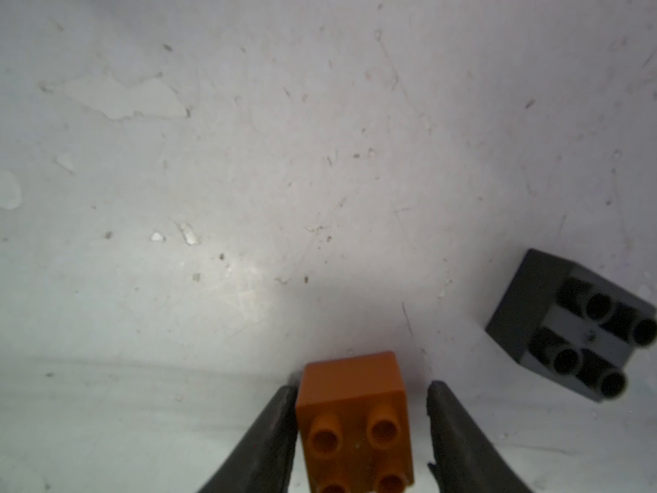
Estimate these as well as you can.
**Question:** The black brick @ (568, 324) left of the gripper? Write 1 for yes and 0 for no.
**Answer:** 0

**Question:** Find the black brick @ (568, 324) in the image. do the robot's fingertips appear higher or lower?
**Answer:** In the image, the robot's fingertips appear lower than the black brick @ (568, 324).

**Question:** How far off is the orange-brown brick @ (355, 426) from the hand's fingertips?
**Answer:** The orange-brown brick @ (355, 426) is 1.7 cm away.

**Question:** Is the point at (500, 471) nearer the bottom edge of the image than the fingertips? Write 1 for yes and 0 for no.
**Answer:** 1.

